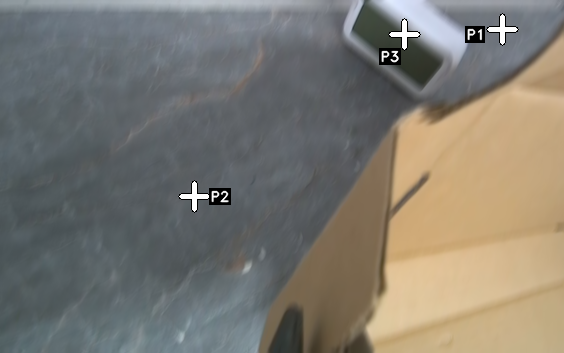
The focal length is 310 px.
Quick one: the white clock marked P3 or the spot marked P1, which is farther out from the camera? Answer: spot marked P1
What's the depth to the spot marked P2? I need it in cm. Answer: 26.5
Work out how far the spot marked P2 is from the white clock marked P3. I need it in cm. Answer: 26.5
